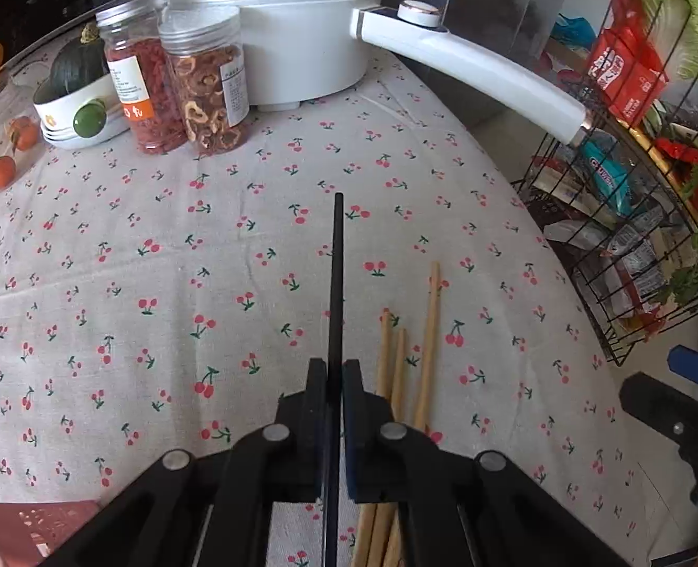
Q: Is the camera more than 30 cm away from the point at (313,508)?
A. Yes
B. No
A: B
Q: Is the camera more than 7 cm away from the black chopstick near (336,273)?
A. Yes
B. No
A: A
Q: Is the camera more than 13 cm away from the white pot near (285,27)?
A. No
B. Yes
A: B
